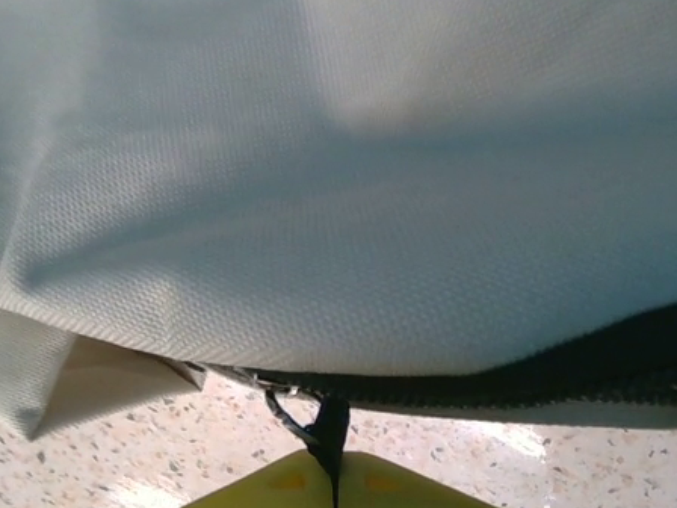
Give me the range from the camera to the surface at (318, 76). [centimeters] Reply in plain English.
The surface at (318, 76) sits about 11.2 centimeters away.
camera to the surface at (662, 321) longer than camera to the surface at (213, 167)?
No.
Let me know the depth of the surface at (650, 111). [centimeters] Reply in plain English.
9.6 centimeters, roughly.
Find the distance between the surface at (117, 463) and the camera. [centimeters] Reply in plain English.
I'd estimate 21.3 centimeters.
Please report the distance between the lens and the surface at (476, 478). [centimeters] Reply in plain English.
Close to 17.5 centimeters.
Along the viewing direction, how far away is the surface at (638, 88)? [centimeters] Reply in plain English.
I'd say 9.9 centimeters.
